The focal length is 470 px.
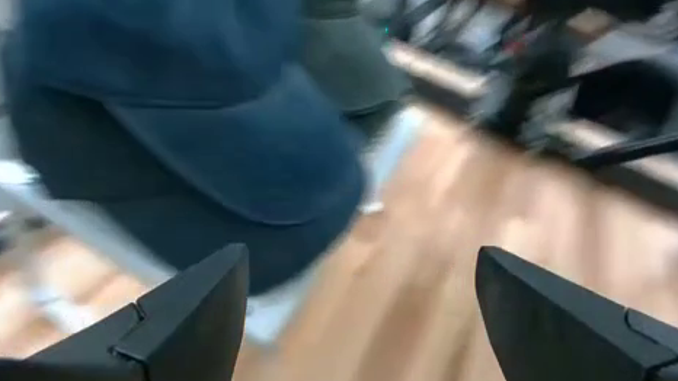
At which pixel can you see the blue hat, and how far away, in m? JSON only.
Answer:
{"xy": [178, 99], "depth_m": 0.235}

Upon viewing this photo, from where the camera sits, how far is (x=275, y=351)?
1.339 ft

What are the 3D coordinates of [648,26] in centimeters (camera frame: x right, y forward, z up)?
(28.7, 44.7, 15.2)

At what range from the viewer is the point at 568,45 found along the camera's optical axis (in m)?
0.694

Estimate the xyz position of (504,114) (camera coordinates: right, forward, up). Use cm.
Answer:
(27.2, 79.0, 12.6)

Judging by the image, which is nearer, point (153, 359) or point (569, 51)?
point (153, 359)

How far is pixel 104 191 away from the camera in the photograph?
26.4cm

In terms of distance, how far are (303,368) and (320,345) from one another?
0.092ft

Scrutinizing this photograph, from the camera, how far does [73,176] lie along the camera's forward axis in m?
0.260

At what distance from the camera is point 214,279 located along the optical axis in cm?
8.3

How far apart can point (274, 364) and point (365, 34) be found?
0.287 meters

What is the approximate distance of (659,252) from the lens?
0.633 m

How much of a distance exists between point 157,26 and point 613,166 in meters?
0.770

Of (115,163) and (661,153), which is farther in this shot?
(661,153)

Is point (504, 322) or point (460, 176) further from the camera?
point (460, 176)

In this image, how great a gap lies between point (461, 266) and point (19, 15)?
46.1 centimetres

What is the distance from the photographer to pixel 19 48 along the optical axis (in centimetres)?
21.9

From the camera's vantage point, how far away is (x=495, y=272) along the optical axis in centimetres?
9.3
